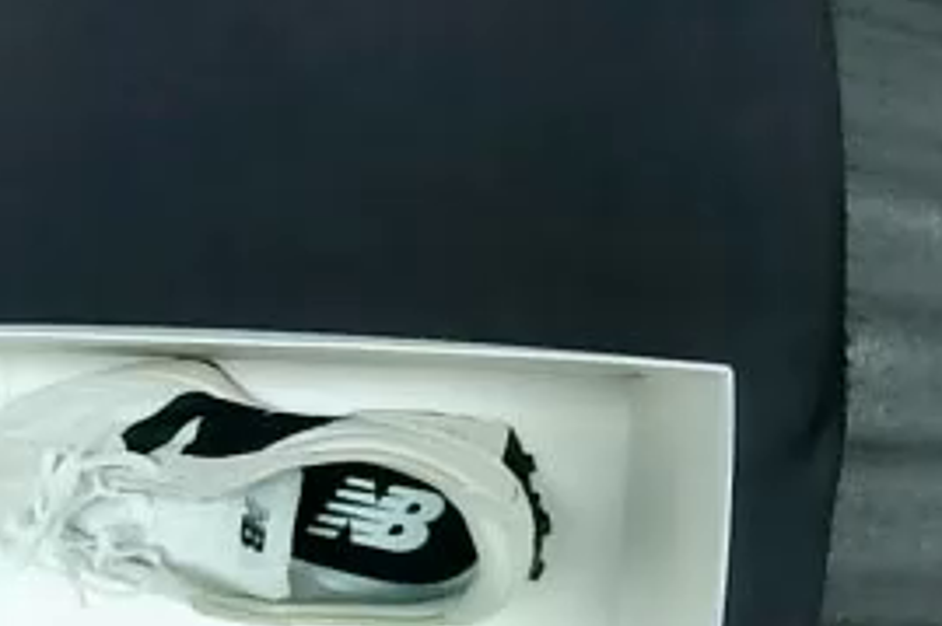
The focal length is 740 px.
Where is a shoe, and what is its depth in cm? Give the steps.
Location: (141, 473)
Endpoints: (232, 618), (274, 409)
Size in pixels = sqrt((274 - 232)^2 + (618 - 409)^2) = 213 px
Real size: about 9.0 cm
Depth = focal length * real size / size in pixels = 740 * 9.0 / 213 = 31.3 cm
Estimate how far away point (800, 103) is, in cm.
35.7
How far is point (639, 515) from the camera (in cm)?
32.8
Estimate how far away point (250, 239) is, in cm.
36.6
